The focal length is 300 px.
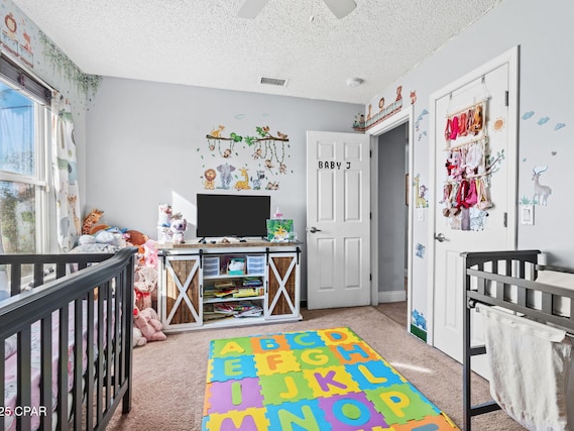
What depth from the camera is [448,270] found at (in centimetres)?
229

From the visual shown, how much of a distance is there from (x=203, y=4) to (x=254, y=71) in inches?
37.2

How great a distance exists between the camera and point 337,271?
341 centimetres

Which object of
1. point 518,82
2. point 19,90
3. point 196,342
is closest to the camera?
point 518,82

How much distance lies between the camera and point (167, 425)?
1.56 m

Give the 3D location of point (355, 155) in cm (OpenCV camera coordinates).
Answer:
(78, -68, 343)

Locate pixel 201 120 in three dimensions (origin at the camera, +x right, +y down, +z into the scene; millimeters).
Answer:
(-909, -1009, 3269)

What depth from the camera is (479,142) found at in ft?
6.51

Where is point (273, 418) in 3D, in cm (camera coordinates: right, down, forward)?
(-7, 105, 158)

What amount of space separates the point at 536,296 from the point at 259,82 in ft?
9.26

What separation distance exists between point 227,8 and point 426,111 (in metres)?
1.71

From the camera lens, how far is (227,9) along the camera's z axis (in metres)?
1.96

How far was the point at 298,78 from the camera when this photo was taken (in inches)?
117

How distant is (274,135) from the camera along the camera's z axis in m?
3.44

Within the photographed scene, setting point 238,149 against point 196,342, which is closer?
point 196,342

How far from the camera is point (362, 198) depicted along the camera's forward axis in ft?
11.3

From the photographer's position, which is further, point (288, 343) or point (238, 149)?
point (238, 149)

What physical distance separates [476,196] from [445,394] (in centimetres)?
126

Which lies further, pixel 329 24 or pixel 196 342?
pixel 196 342

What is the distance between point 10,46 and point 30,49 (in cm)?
23

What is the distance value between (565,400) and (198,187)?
309cm

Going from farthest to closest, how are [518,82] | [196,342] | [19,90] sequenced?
[196,342], [19,90], [518,82]

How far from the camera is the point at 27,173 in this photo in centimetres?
228
